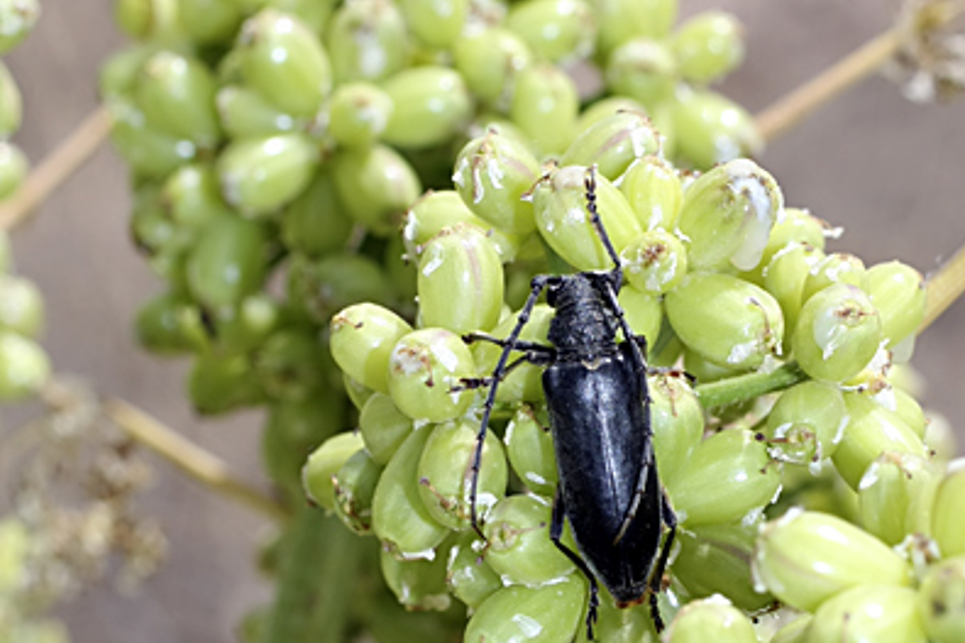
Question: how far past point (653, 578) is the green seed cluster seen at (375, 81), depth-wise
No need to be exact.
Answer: about 4 cm

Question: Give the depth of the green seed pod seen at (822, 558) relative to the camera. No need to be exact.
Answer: about 12 cm

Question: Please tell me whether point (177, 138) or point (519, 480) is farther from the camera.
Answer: point (177, 138)

